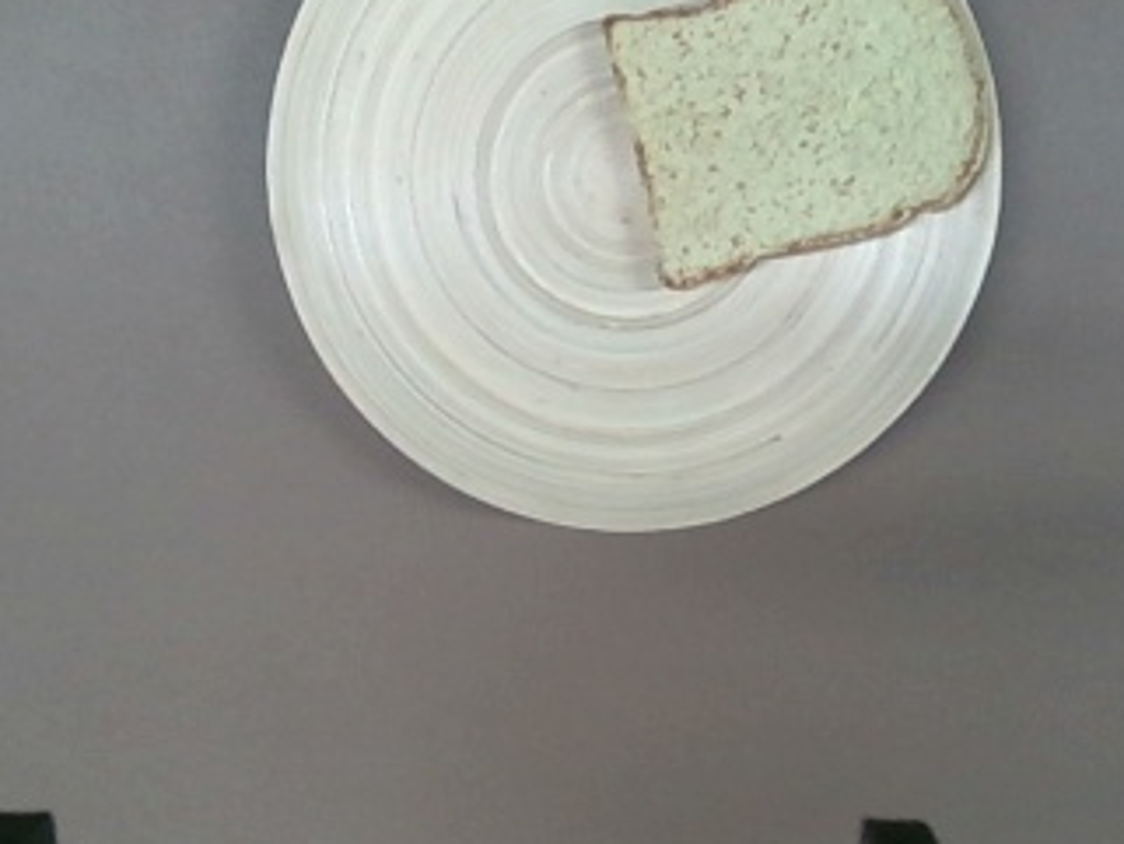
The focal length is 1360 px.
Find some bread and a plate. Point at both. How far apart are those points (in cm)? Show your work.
Bread: pixel (807, 110), depth ≈ 55.3 cm
Plate: pixel (456, 211), depth ≈ 58.8 cm
Difference in the image plane ≈ 15.0 cm
Depth difference = 58.8 - 55.3 = 3.5 cm
Distance = √(difference in the image plane² + depth difference²) = √(15.0² + 3.5²) = 15.4 cm
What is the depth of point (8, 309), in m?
0.61
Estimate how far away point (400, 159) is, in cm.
58.1
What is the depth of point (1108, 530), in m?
0.62
